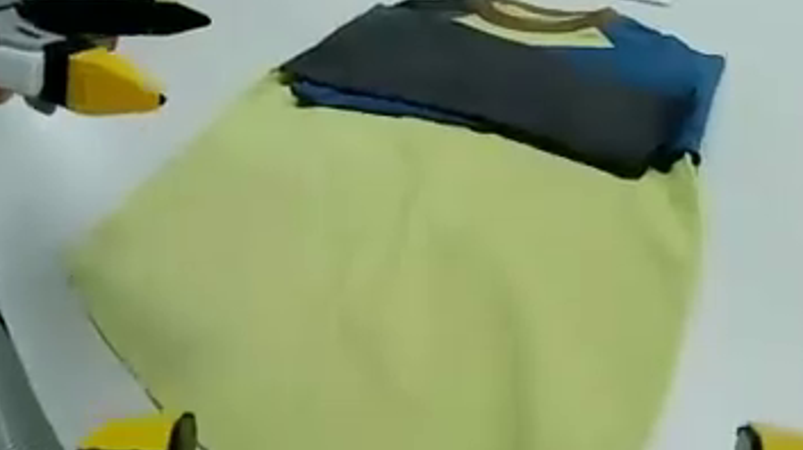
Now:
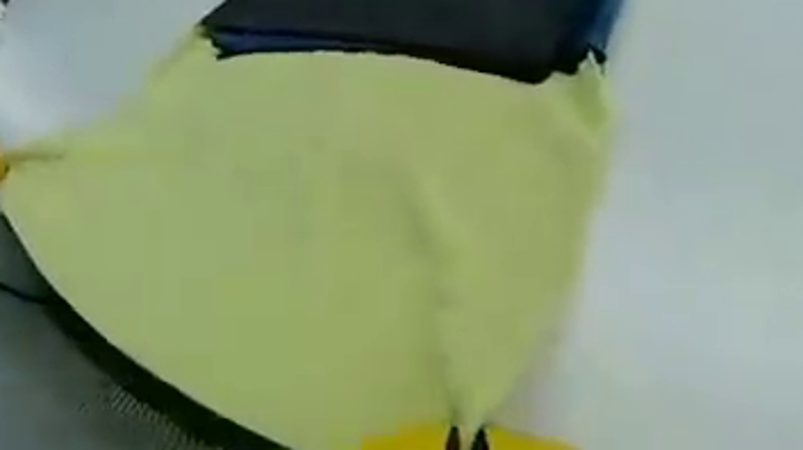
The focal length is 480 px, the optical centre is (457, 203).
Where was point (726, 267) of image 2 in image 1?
out of view
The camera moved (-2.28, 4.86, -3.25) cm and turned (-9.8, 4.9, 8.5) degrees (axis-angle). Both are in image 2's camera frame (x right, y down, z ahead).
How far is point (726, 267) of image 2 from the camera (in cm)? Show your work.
Same point in image 1: out of view, so can't triangulate
Depth ≈ 18.1 cm
